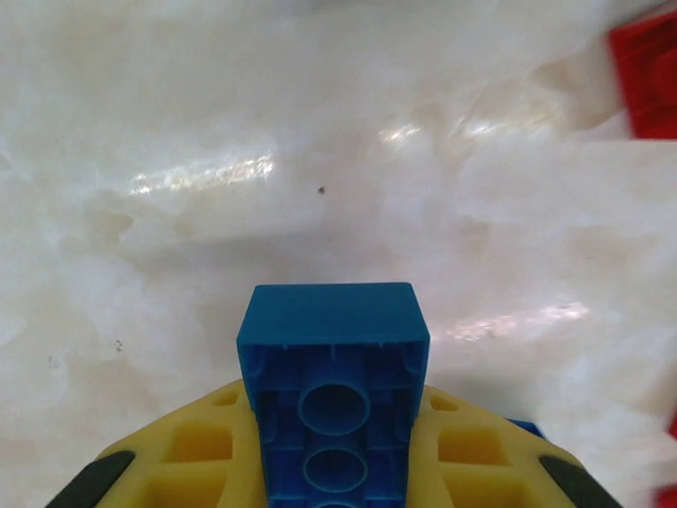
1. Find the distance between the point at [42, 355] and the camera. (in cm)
13.3 cm
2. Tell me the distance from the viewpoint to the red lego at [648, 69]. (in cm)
10.5 cm
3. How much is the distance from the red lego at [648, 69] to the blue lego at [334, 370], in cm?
11.1 cm
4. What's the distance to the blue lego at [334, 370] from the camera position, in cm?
7.0 cm
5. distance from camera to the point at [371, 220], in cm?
12.5 cm
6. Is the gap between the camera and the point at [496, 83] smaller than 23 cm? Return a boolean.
true
